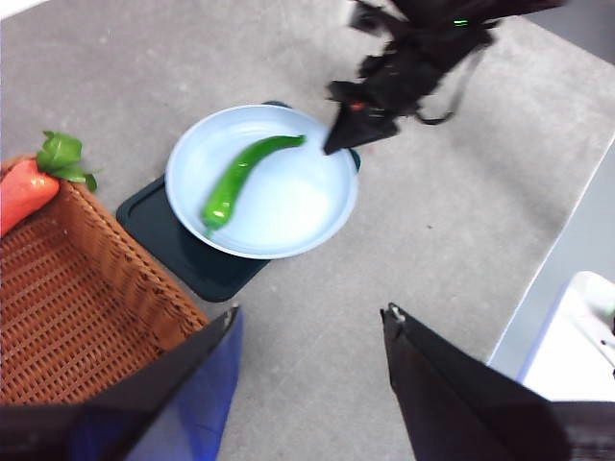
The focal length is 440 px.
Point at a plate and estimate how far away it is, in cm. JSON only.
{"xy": [298, 196], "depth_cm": 51.5}
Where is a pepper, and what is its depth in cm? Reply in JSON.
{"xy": [216, 211], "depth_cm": 45.7}
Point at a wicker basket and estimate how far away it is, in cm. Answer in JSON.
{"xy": [92, 309], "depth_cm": 40.7}
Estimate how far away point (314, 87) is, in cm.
62.9
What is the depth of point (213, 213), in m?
0.456
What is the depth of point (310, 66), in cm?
65.3
